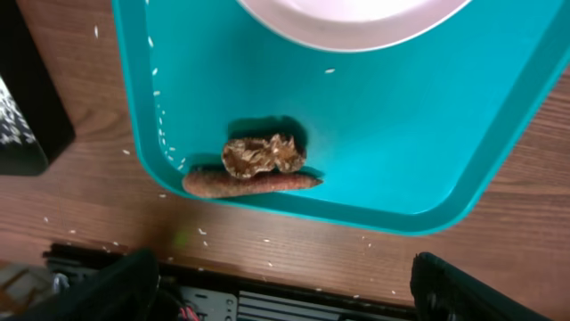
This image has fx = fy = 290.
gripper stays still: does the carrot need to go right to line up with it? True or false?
true
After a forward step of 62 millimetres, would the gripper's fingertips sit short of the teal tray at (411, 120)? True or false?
true
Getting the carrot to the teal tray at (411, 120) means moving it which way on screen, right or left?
right
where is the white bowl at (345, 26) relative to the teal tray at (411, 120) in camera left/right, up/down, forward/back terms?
left: 61 millimetres, up: 58 millimetres, back: 38 millimetres
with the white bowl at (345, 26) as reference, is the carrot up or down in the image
down
